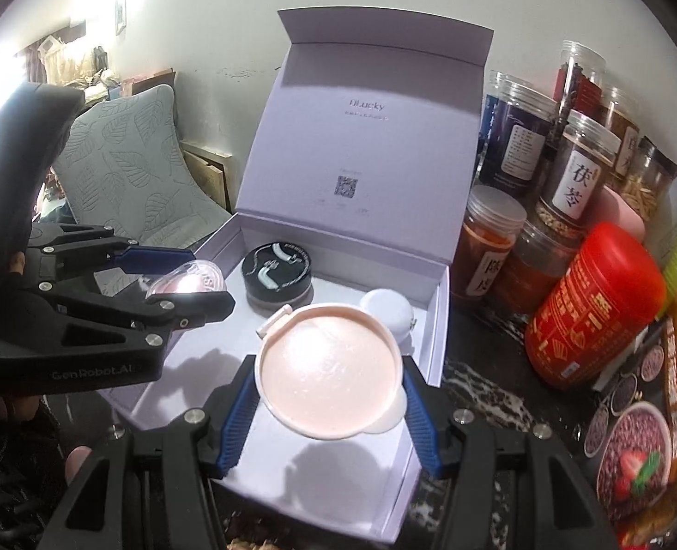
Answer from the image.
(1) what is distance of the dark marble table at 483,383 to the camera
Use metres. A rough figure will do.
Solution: About 0.22 metres.
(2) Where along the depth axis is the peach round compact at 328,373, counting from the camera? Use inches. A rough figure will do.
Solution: About 4 inches.
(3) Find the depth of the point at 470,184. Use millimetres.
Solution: About 229 millimetres.
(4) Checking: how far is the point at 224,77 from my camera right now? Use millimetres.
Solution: About 593 millimetres.
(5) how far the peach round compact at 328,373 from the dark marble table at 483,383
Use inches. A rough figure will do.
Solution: About 7 inches.
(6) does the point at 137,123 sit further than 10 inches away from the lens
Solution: Yes.
